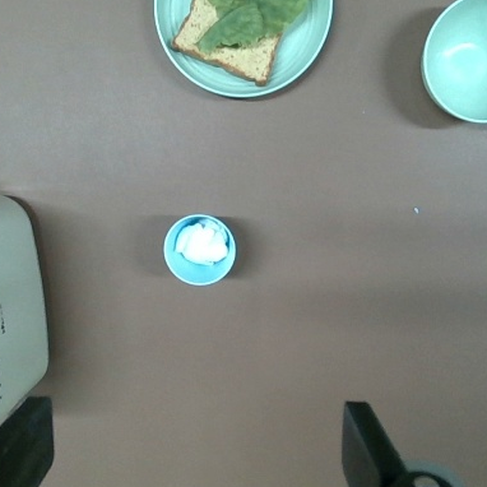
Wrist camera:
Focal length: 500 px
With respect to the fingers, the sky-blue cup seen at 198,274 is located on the left.
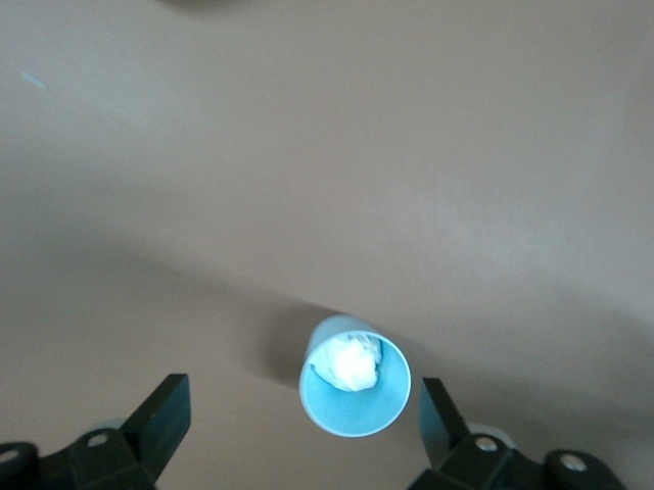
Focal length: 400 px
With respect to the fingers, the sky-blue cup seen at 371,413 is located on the right.
